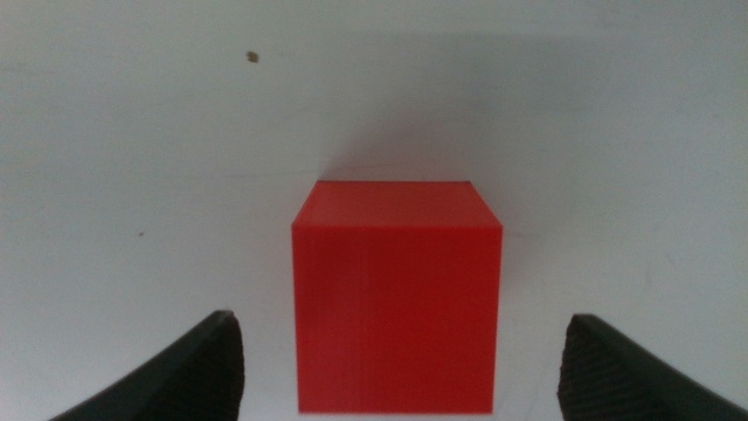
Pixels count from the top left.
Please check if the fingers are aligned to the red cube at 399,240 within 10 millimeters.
no
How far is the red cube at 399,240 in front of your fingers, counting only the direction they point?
1.1 centimeters
